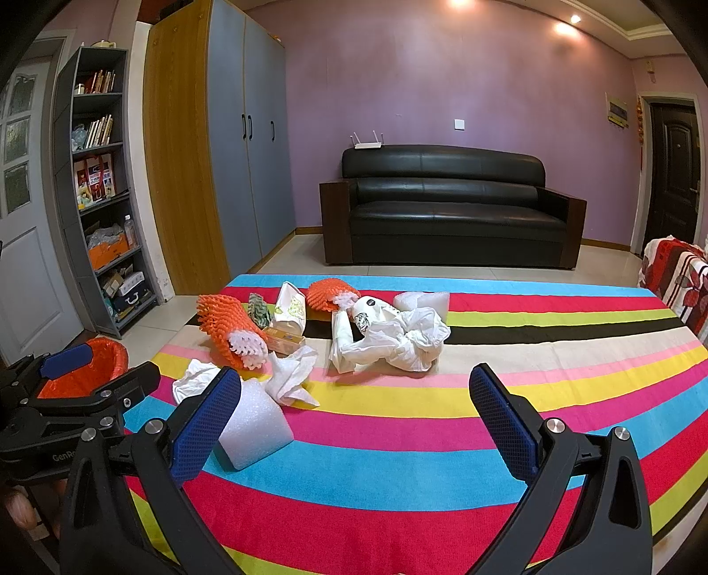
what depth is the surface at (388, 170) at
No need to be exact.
2.0 metres
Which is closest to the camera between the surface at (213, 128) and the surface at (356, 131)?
the surface at (213, 128)
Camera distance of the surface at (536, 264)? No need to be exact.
1.6 metres
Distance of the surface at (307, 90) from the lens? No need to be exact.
1.9 metres
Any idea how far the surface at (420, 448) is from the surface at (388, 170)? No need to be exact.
2.1 metres
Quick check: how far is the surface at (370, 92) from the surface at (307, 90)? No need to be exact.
0.5 metres
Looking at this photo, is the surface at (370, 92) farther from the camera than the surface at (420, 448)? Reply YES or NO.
YES
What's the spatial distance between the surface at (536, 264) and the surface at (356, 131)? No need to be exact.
1.8 metres
